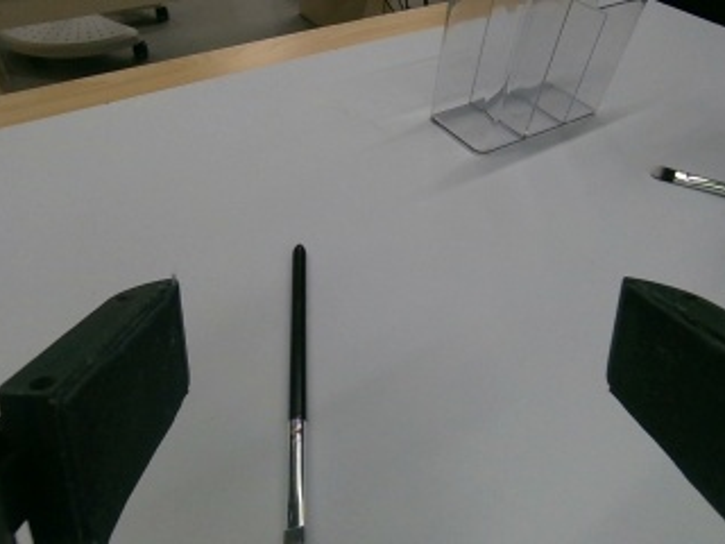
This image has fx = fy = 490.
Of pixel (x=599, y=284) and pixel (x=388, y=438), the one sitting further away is pixel (x=599, y=284).
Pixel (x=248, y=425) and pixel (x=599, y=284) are 19.1 centimetres apart.
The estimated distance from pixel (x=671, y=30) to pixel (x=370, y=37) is 31.5 centimetres.
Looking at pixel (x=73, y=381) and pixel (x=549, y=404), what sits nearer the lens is pixel (x=73, y=381).
